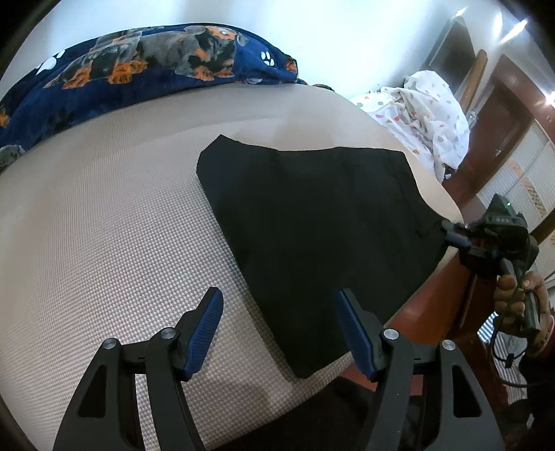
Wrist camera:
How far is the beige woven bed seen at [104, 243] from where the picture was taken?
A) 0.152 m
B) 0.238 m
A
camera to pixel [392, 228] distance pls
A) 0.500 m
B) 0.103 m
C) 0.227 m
C
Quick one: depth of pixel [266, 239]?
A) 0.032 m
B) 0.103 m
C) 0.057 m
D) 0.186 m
D
